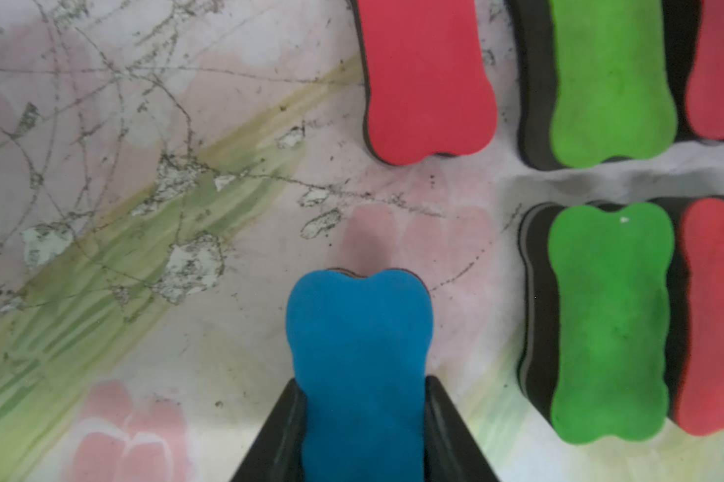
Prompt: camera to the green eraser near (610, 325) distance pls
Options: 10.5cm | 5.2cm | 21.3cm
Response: 10.5cm

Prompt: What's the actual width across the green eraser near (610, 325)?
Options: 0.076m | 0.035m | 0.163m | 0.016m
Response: 0.035m

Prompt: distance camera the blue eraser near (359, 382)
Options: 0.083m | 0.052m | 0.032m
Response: 0.083m

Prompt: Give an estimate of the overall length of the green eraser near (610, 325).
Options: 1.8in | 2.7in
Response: 2.7in

